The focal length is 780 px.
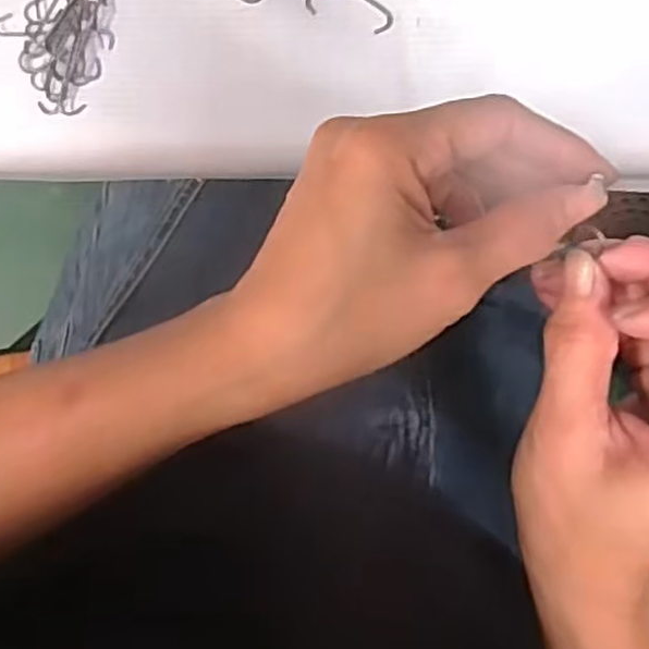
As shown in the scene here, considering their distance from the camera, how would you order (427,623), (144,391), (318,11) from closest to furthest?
(144,391), (318,11), (427,623)

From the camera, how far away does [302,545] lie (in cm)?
37.8

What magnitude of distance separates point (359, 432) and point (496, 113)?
0.183 metres

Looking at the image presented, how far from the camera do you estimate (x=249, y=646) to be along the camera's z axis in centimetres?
37.3

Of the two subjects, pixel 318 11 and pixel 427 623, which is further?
pixel 427 623

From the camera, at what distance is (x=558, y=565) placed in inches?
11.29

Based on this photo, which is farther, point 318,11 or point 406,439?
point 406,439

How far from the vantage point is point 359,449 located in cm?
37.1

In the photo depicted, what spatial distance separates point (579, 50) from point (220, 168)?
0.548ft

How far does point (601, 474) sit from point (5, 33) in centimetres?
29.2

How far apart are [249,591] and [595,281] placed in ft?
0.683

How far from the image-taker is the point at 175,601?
0.363 m

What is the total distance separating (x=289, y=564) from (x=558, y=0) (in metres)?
0.277

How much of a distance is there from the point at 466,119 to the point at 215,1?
158mm

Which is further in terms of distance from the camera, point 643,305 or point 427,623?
point 427,623

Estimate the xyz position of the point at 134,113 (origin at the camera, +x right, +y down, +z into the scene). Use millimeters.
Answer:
(-86, -96, 339)

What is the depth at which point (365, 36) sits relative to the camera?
13.31 inches

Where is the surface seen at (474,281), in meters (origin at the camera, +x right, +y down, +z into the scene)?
(0.042, -0.014, 0.235)

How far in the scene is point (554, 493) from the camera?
0.275m

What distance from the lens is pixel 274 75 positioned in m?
0.336

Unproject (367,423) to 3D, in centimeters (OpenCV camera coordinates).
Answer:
(1.8, 4.2, 38.1)

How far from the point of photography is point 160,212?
428 millimetres

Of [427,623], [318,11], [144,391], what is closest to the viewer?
[144,391]
